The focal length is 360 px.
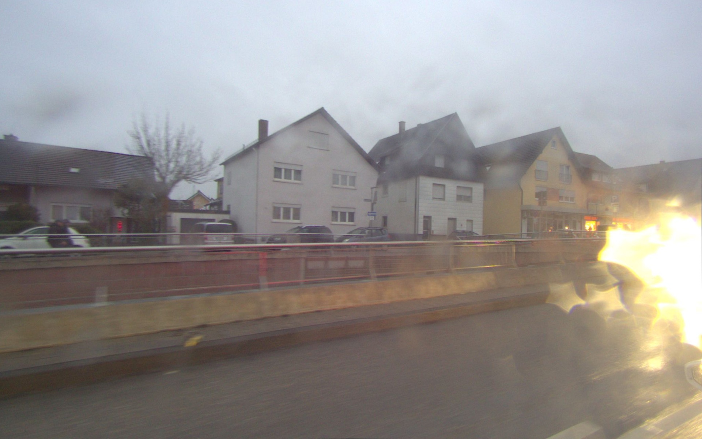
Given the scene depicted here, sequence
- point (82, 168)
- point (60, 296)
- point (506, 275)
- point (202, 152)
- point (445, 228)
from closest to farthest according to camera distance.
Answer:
point (506, 275) → point (60, 296) → point (202, 152) → point (82, 168) → point (445, 228)

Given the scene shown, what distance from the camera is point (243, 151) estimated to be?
2737 centimetres

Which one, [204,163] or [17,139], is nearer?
[204,163]

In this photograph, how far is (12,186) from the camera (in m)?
26.6

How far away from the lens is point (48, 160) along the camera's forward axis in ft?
92.9

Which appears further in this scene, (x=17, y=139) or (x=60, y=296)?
(x=17, y=139)

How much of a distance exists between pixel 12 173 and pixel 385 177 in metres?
30.3

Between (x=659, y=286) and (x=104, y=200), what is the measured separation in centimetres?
3354

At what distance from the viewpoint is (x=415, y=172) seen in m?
34.0

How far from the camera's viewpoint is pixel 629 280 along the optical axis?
9.43 meters

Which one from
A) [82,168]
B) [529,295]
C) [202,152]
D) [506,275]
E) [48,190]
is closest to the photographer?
[529,295]

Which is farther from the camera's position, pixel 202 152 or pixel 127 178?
pixel 127 178

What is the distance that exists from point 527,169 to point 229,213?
31.2 m

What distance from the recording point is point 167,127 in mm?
15285

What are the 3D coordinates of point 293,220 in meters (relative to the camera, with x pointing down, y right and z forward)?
(-0.14, -4.36, 26.14)

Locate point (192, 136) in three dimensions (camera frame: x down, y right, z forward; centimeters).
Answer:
(-315, -614, 1375)

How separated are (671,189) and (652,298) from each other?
65.2 meters

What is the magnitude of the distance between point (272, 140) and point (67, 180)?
52.6 ft

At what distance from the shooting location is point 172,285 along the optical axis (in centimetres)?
1218

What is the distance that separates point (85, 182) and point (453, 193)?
3170 cm

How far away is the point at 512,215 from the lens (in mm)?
39200

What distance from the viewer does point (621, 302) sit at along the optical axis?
22.9 feet

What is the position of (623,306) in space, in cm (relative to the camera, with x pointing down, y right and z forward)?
(150, 500, 668)
